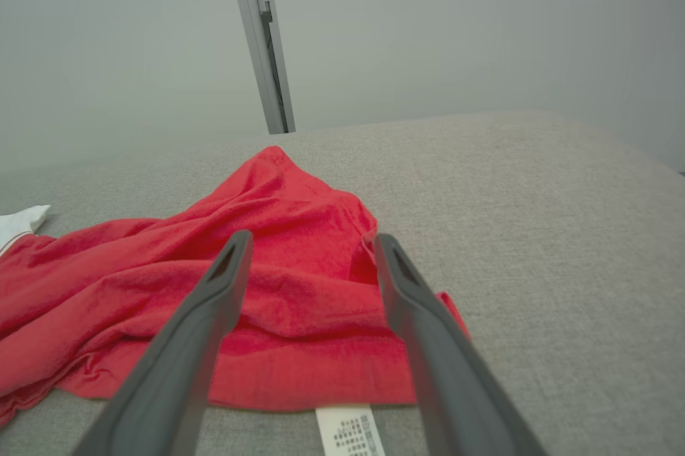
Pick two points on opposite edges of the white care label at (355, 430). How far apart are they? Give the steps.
Actual size ~ 2.5 cm
Endpoints: (321, 434), (376, 429)
Size in the image = sqrt((376 - 321)**2 + (434 - 429)**2) = 55 px
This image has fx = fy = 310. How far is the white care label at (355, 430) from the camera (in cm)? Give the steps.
Depth = focal length * actual size / size in the image = 310 * 2.5 / 55 = 14.1 cm
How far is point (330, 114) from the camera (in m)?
0.680
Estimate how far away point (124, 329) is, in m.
0.168
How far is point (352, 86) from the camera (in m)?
0.640
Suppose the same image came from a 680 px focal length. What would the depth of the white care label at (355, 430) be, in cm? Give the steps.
Depth = focal length * actual size / size in the image = 680 * 2.5 / 55 = 30.9 cm
